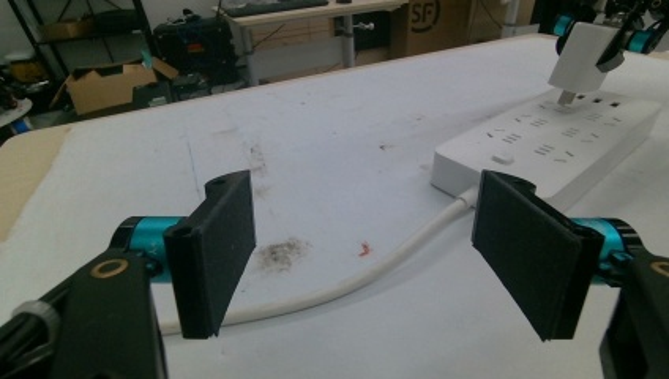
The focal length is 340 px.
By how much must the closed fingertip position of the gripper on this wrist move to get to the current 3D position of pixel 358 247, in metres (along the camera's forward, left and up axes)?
(0.108, -0.006, -0.030)

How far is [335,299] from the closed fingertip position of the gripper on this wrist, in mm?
93

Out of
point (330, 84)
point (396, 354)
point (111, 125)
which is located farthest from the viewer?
point (330, 84)

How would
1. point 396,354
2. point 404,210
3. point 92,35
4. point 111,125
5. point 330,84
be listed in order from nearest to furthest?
1. point 396,354
2. point 404,210
3. point 111,125
4. point 330,84
5. point 92,35

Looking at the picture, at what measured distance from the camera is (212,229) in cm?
7.6

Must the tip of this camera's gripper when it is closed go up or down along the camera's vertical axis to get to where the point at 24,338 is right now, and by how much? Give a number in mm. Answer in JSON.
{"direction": "down", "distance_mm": 17}

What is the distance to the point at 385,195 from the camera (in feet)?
0.871

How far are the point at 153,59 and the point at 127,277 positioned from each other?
261.7 cm

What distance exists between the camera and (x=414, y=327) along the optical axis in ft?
0.565

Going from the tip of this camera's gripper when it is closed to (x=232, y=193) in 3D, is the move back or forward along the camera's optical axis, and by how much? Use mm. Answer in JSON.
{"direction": "back", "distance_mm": 23}

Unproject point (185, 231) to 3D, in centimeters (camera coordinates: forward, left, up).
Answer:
(7.2, 3.2, -0.9)

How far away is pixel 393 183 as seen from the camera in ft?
0.908

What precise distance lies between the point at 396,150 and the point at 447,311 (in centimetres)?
17.5

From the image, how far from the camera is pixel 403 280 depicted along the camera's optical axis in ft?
0.647

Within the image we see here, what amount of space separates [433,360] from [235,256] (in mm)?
116

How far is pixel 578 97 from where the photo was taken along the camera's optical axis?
1.062ft

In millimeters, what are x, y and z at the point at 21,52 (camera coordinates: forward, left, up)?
(2435, 2241, 976)

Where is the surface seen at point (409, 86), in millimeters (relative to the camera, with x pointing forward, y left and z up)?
(465, -101, 140)

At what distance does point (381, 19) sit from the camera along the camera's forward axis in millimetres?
2506

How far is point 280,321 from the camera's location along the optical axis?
7.10 inches

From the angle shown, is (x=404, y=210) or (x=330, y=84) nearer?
(x=404, y=210)

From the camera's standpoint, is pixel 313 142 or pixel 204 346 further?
pixel 313 142

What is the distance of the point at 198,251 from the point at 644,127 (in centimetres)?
36.7

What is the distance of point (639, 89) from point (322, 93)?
38.6 centimetres

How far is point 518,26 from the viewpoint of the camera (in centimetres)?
215.9

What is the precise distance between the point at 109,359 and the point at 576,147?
295mm
